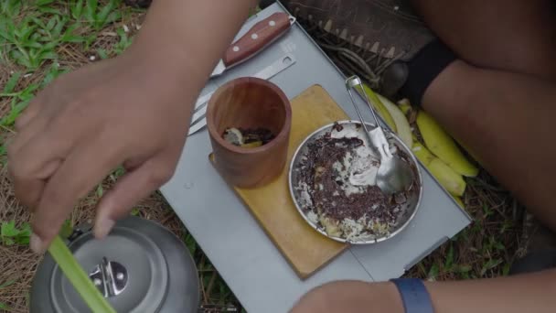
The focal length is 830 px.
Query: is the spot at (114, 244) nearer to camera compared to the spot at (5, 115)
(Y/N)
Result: Y.
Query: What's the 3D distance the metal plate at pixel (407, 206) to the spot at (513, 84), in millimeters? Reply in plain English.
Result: Roughly 192 millimeters in a straight line.
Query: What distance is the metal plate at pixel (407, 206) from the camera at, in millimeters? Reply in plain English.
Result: 894 millimeters or so.
